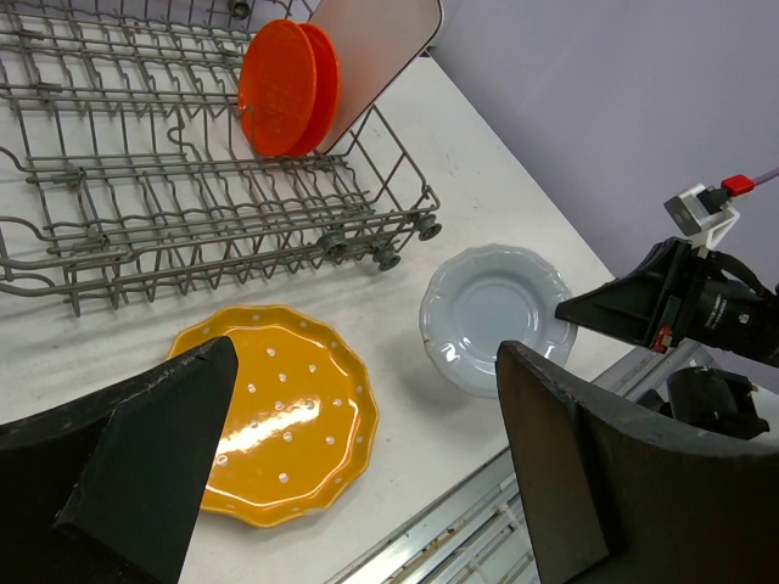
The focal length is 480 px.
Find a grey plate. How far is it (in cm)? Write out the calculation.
Pixel: (491, 295)
Edge pixels: (427, 349), (564, 284)
Apparent span = sqrt((564 - 427)^2 + (349 - 284)^2) = 152 px
Real span: about 14.5 cm
Distance from the camera = focal length * real span / apparent span = 480 * 14.5 / 152 = 45.8 cm
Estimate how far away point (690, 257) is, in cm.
40.5
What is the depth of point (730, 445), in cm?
6.5
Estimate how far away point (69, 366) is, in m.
0.378
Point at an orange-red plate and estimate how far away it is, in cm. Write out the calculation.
Pixel: (329, 69)
Edge pixels: (310, 151), (323, 31)
Apparent span = sqrt((323 - 310)^2 + (151 - 31)^2) = 121 px
Real span: about 12.9 cm
Distance from the camera = focal length * real span / apparent span = 480 * 12.9 / 121 = 51.2 cm
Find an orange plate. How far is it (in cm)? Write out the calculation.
Pixel: (296, 441)
Edge pixels: (255, 307), (301, 513)
Apparent span = sqrt((301 - 255)^2 + (513 - 307)^2) = 211 px
Real span: about 18.8 cm
Distance from the camera = focal length * real span / apparent span = 480 * 18.8 / 211 = 42.8 cm
